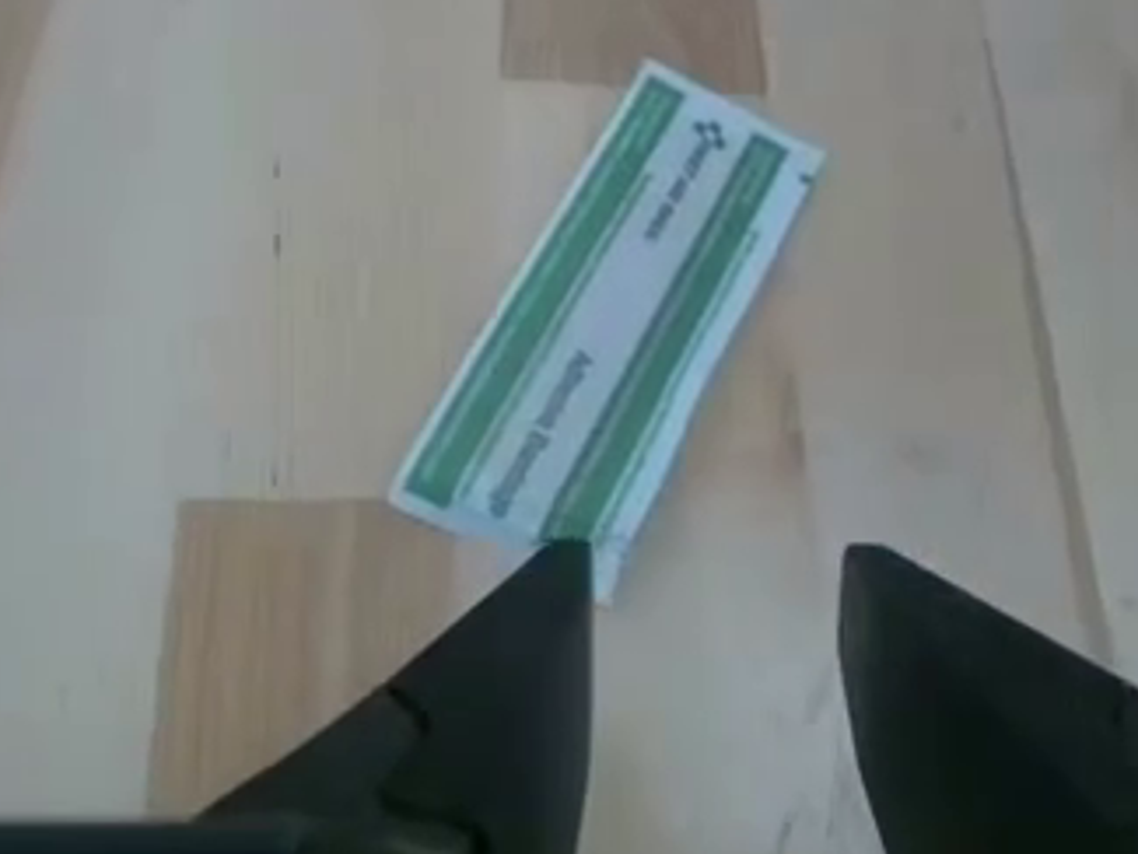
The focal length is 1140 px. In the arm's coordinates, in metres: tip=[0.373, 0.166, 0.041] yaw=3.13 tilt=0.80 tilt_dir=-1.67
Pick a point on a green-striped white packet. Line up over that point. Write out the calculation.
Green-striped white packet: pixel (611, 302)
Going straight down, the gripper lands at: (655, 686)
Offset right in the image: about -0.007 m
Offset up in the image: about 0.060 m
Image right, in the arm's axes = (cos(yaw), sin(yaw)) = (cos(3.13), sin(3.13)) = (-1.000, 0.012)
Image up, in the arm's axes = (-sin(yaw), cos(yaw)) = (-0.012, -1.000)
Move = offset right * image right + offset up * image up = -0.007 * (-1.000, 0.012) + 0.060 * (-0.012, -1.000) = (0.006, -0.060) m
Target = tip + move = (0.373, 0.166) + (0.006, -0.060) = (0.379, 0.106) m
Length of the move = sqrt(0.006^2 + (-0.060)^2) = 0.060 m
Lined up before moving (within 0.02 m)? 0.060 >= 0.02, so no
